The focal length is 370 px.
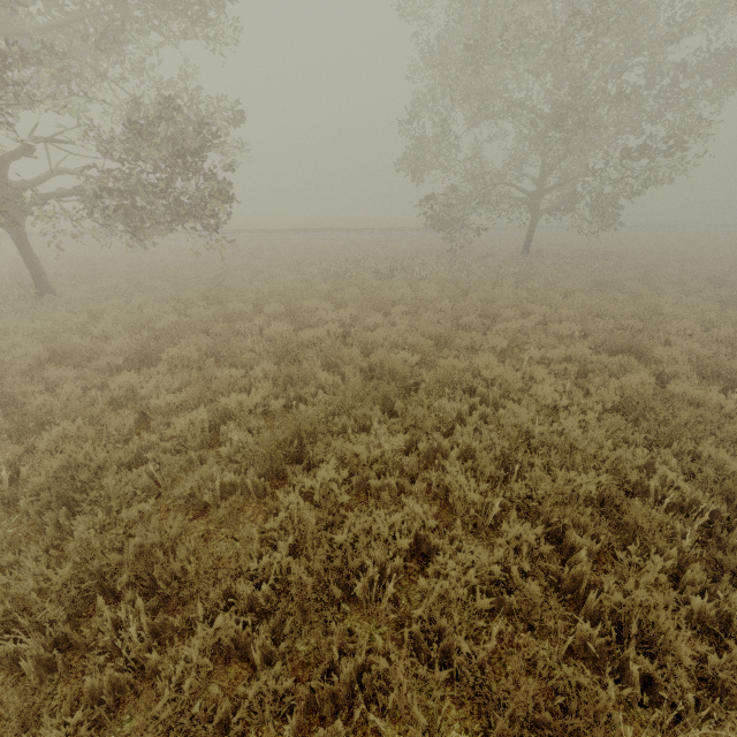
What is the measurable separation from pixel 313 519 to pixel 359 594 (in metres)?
0.76

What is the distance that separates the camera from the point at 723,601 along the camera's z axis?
127 inches

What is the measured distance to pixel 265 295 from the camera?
12859 millimetres

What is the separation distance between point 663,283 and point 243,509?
59.4 feet

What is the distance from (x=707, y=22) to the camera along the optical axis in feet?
46.6

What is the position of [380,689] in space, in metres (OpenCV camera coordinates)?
(0.09, 2.44, 2.80)

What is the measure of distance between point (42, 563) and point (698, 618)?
18.9ft

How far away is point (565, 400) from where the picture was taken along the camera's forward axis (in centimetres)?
598

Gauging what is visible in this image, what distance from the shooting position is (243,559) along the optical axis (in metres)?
3.38

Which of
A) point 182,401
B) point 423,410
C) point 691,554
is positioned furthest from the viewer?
point 182,401

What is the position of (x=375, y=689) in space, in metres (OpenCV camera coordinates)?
(0.06, 2.36, 2.71)

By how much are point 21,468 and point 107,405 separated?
1479mm

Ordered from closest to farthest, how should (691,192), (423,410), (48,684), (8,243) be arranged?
(48,684)
(423,410)
(8,243)
(691,192)

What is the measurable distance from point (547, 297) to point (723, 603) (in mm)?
10467

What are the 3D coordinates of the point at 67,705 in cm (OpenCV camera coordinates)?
(-200, 224, 245)

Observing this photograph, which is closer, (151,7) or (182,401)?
(182,401)

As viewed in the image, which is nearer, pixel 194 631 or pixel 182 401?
pixel 194 631

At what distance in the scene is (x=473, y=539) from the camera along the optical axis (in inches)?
159

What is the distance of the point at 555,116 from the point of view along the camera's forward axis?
15391 millimetres

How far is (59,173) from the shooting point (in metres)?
11.6

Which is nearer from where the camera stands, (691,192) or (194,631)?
(194,631)

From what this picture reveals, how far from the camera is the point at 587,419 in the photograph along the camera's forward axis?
6039mm
